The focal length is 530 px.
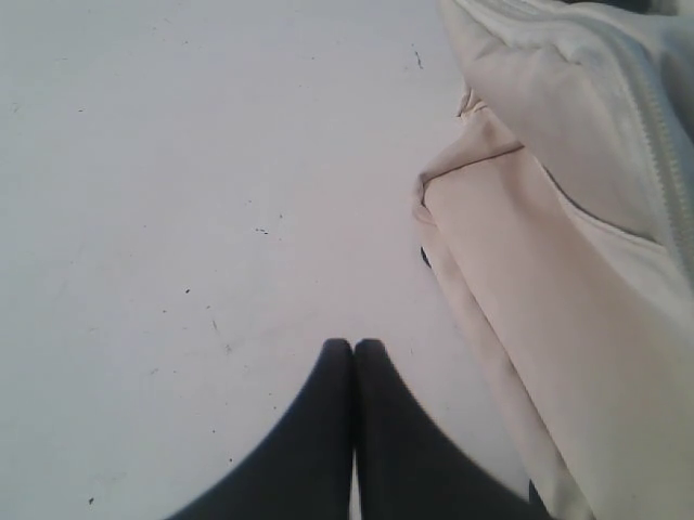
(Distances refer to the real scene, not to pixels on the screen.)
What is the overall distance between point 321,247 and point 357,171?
69mm

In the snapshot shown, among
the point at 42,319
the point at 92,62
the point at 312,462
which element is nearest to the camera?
the point at 312,462

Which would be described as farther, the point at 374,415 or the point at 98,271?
the point at 98,271

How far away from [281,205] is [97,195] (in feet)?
0.390

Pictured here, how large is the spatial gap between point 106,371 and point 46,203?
0.140 m

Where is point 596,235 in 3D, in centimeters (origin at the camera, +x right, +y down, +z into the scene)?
(7.5, 0.0, 16.1)

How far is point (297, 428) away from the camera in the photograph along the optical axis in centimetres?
8.1

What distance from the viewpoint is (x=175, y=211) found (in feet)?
1.072

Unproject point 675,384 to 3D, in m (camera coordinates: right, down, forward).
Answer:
(0.124, 0.056, 0.203)

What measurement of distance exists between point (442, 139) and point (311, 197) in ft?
0.338

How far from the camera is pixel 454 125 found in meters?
0.375

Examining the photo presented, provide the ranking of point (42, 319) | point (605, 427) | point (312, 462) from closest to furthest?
1. point (312, 462)
2. point (605, 427)
3. point (42, 319)

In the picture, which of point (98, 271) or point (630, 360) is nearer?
point (630, 360)

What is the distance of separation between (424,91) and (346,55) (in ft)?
0.274

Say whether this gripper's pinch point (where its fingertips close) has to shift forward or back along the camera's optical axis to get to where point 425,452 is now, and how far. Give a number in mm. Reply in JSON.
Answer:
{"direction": "back", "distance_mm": 45}

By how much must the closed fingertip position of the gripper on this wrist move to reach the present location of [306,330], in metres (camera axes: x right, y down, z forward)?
(-0.021, 0.015, 0.144)

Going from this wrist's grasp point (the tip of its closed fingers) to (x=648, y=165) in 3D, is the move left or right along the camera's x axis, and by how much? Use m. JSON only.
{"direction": "right", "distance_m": 0.063}

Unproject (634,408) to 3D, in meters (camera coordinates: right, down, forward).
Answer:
(0.108, 0.065, 0.202)

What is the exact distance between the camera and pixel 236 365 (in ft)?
0.828

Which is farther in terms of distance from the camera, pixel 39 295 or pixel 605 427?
pixel 39 295

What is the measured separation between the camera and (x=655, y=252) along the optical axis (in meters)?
0.132

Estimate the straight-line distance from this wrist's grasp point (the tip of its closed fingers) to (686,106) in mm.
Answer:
100

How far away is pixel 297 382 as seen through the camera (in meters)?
0.245

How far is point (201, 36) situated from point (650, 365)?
0.435 meters

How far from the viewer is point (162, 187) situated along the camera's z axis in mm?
343

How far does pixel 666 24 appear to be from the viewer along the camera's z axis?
126 mm

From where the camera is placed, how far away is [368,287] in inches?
11.02
